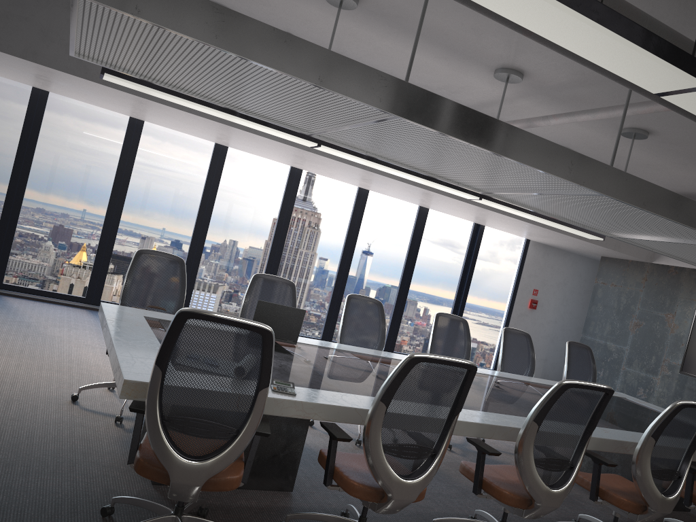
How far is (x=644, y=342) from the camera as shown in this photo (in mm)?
9332

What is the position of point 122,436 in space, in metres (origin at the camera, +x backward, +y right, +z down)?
(-3.92, -1.47, 1.14)

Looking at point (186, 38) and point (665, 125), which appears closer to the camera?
point (186, 38)

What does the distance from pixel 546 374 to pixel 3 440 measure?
9.82 meters

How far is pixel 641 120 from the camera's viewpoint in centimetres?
554

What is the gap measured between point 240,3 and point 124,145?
3468 millimetres

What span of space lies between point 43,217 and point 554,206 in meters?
6.10

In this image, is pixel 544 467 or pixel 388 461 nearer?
pixel 388 461

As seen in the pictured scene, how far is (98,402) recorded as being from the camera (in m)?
4.46

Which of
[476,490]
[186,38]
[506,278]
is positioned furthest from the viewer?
[506,278]

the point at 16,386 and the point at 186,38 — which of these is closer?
the point at 186,38

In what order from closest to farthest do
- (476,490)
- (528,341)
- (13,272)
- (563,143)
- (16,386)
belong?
(476,490) < (16,386) < (528,341) < (563,143) < (13,272)

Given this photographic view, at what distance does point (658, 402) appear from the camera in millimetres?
8928

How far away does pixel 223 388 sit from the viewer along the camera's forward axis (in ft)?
8.31

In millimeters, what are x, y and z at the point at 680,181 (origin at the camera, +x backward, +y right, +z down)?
(-7331, 4047, -971)

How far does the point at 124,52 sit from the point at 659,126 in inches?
184

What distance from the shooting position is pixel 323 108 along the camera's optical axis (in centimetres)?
359

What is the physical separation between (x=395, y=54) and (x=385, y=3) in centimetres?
103

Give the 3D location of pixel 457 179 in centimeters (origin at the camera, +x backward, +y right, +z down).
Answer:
(-489, 89, -66)

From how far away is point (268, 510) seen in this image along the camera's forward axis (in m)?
3.38

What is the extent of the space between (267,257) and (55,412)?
500 cm

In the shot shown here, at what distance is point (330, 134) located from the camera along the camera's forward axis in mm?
4333

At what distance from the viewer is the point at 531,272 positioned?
10.9 m
